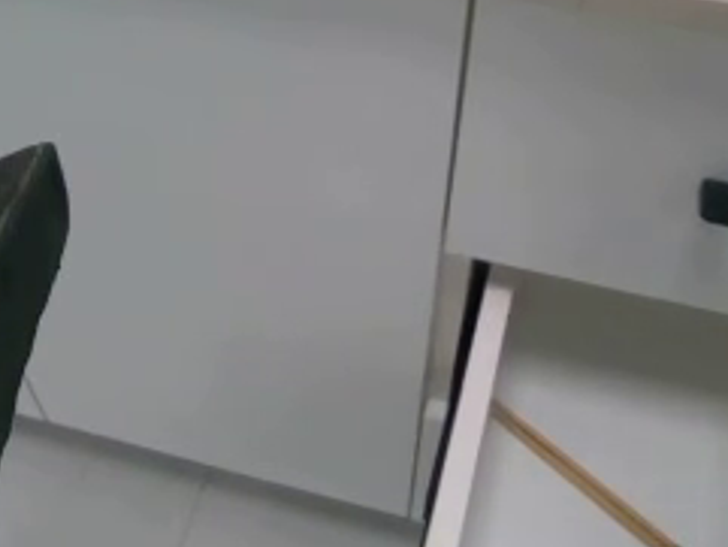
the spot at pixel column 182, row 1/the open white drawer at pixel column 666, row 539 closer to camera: the spot at pixel column 182, row 1
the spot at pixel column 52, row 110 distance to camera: 0.566 m
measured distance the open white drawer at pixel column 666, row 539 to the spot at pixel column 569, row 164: 0.330 m
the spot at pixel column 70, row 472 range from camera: 1.032 m
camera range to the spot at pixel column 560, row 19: 0.429 m
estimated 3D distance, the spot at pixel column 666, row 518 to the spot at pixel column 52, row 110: 0.501 m
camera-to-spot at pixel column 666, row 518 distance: 0.708 m
